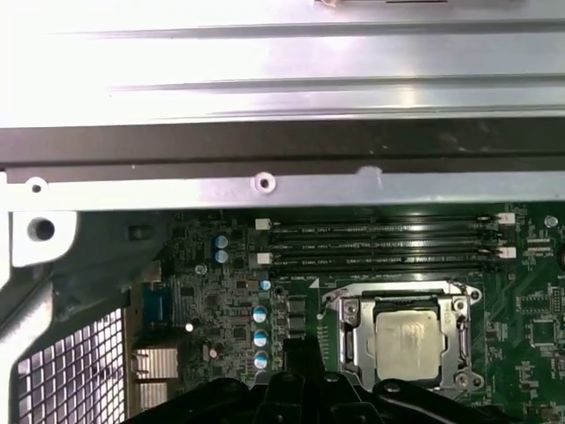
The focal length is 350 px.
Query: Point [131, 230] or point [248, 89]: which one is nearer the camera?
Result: Point [131, 230].
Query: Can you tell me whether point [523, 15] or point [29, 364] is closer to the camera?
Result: Point [29, 364].
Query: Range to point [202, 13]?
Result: 24.7 cm.
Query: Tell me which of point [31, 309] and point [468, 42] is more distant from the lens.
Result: Point [468, 42].
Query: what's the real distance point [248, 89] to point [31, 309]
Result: 20.2 cm.
